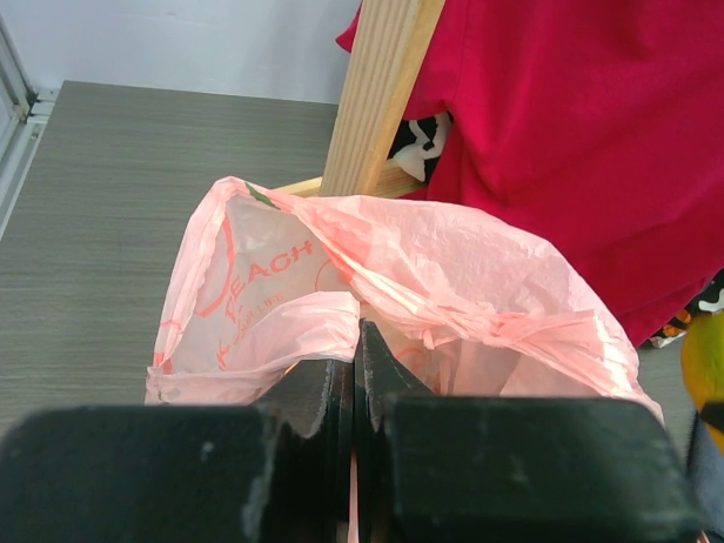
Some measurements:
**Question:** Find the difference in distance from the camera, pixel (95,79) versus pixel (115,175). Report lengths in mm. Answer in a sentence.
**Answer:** The distance from the camera to pixel (95,79) exceeds that to pixel (115,175) by 82 millimetres.

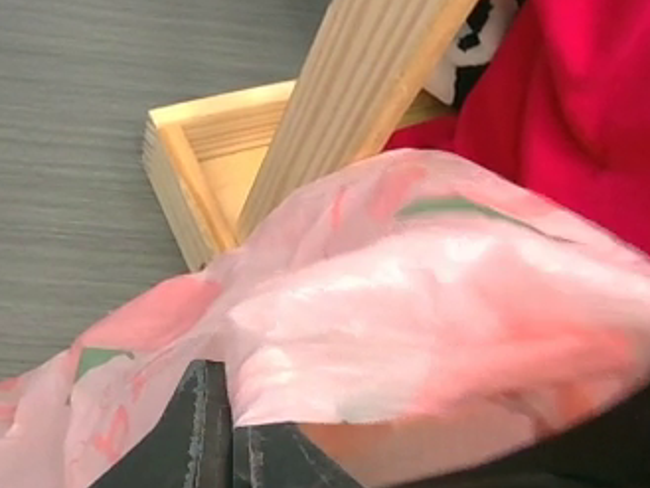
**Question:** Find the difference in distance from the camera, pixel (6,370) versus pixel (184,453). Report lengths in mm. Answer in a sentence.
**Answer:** The distance from the camera to pixel (6,370) exceeds that to pixel (184,453) by 314 millimetres.

